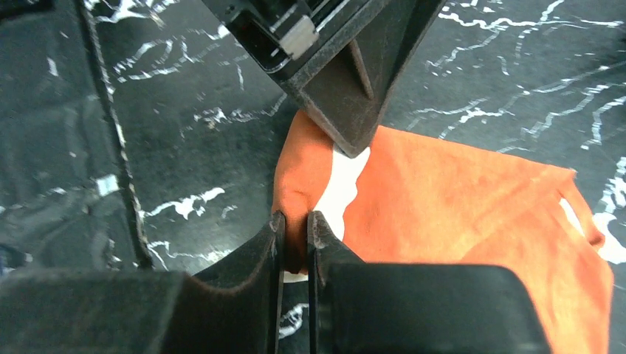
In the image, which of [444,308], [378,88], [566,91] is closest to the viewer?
[444,308]

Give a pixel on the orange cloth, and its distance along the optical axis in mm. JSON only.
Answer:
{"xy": [458, 199], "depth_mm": 171}

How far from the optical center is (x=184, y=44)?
0.189 metres

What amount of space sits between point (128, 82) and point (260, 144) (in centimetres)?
8.5

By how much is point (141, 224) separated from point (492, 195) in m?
0.188

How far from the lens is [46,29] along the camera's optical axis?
0.614 feet

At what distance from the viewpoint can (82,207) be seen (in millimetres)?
167

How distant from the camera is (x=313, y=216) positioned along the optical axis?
0.135m

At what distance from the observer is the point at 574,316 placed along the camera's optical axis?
0.528 ft

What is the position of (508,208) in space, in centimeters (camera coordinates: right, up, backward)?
(10.6, -1.5, -17.2)

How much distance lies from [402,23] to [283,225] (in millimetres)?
88

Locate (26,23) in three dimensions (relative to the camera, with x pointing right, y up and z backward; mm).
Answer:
(-169, 92, -187)

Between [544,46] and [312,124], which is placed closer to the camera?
[312,124]

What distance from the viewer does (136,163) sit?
0.172 metres

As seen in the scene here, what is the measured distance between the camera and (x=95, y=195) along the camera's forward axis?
0.555ft

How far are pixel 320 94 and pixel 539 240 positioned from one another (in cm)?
14.5

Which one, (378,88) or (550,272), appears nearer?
(378,88)

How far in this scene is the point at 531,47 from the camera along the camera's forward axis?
0.675 feet
